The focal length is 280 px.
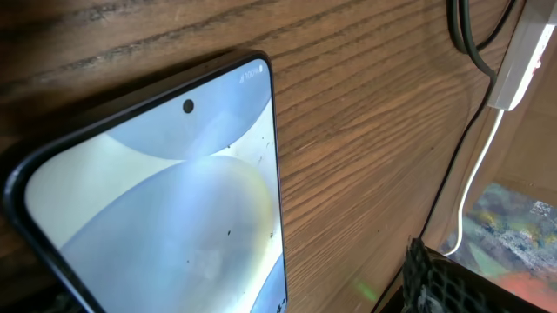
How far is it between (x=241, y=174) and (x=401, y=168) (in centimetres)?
18.2

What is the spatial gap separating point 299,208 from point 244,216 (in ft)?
0.17

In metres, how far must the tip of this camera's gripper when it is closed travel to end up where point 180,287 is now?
0.03

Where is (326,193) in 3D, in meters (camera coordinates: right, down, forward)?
(0.028, 0.022, 0.168)

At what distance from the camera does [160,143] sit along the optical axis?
2.87 inches

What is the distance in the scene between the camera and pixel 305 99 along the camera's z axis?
0.12 meters

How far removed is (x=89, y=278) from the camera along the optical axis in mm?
69

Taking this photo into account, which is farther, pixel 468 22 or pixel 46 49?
pixel 468 22

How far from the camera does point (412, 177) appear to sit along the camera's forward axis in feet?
0.88

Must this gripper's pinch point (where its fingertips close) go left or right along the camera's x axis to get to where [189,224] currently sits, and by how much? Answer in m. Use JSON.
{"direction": "left", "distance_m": 0.028}

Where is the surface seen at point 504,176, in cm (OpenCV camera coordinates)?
(61.2, 5.4, 76.1)

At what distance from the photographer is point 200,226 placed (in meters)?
0.09

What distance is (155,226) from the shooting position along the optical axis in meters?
0.08

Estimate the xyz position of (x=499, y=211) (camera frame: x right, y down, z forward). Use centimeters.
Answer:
(63.7, 15.8, 80.8)

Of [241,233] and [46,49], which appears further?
[241,233]

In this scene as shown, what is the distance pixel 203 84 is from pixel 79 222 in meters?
0.04

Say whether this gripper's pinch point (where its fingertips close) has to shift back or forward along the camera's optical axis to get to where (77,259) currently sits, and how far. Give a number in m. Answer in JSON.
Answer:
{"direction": "back", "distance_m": 0.029}

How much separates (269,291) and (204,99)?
110mm

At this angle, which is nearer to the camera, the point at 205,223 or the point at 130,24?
the point at 130,24

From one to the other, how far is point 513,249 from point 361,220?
89.4 cm

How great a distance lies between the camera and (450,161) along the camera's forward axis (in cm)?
34.6

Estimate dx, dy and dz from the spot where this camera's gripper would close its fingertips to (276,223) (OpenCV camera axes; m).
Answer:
(0.000, -0.004, 0.033)

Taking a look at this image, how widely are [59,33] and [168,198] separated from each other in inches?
1.83

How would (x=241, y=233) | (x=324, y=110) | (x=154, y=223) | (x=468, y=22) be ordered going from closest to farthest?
(x=154, y=223) < (x=241, y=233) < (x=324, y=110) < (x=468, y=22)

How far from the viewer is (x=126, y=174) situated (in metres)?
0.07

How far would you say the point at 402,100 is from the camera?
0.19m

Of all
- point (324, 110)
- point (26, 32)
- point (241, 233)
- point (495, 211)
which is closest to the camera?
point (26, 32)
